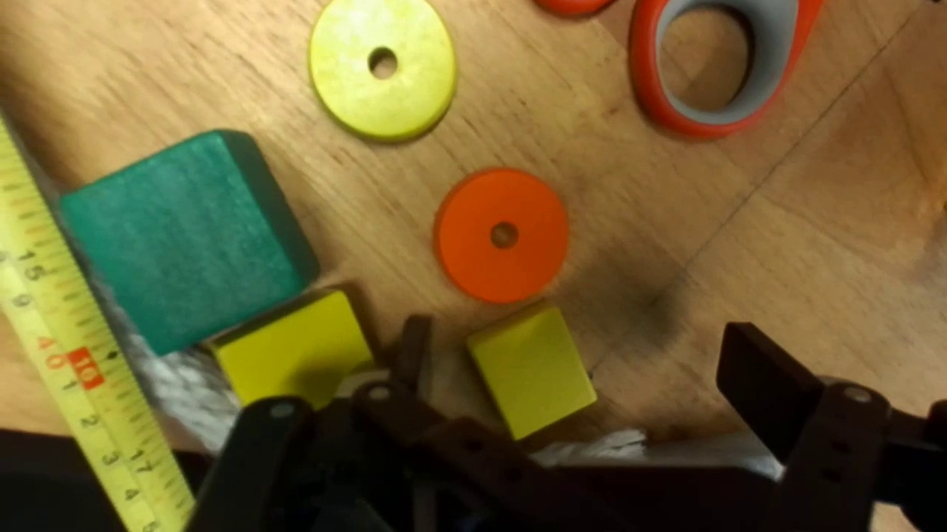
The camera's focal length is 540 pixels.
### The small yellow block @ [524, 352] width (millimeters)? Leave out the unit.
27

